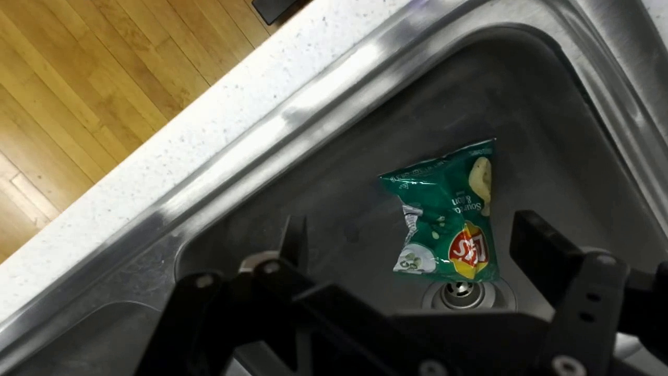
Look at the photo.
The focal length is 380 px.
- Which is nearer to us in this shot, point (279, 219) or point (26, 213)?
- Point (279, 219).
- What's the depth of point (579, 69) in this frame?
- Approximately 0.256m.
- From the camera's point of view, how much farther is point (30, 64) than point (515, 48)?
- Approximately 0.875m.
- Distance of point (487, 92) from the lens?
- Approximately 0.379m.
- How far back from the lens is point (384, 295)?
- Approximately 0.468m.
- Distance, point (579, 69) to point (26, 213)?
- Approximately 1.636m.
